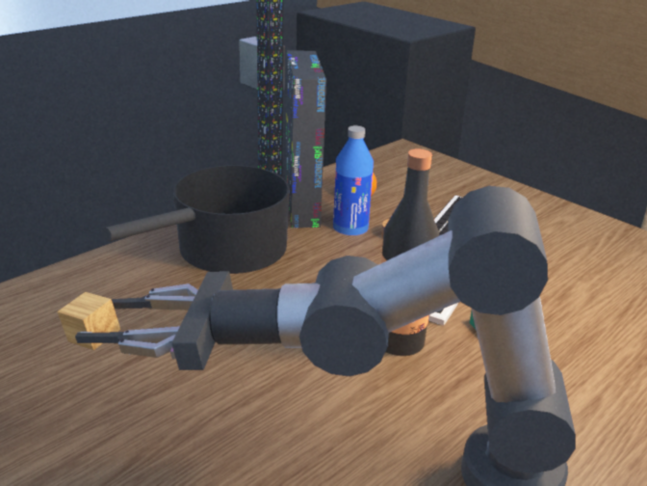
the box near x=304, y=137 depth value ... 126.4 cm
distance to the bottle near x=352, y=185 minus distance to the cube near x=88, y=317 ... 50.1 cm
viewer distance to the pot near x=223, y=232 ... 116.2 cm
depth of pixel x=279, y=183 ... 128.5 cm
pixel x=375, y=432 observed depth ... 89.3 cm
